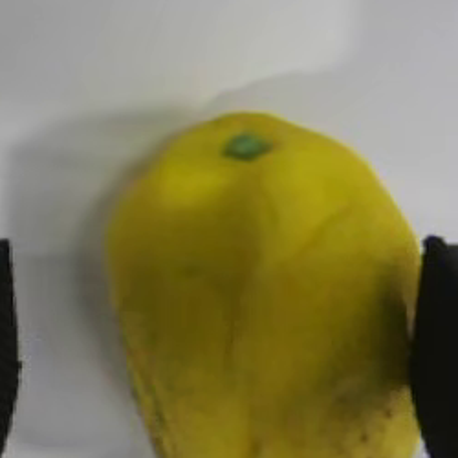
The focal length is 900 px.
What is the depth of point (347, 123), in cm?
16.7
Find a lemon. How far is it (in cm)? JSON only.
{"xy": [264, 259], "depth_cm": 11.2}
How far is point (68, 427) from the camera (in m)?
0.157
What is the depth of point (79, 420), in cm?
15.8
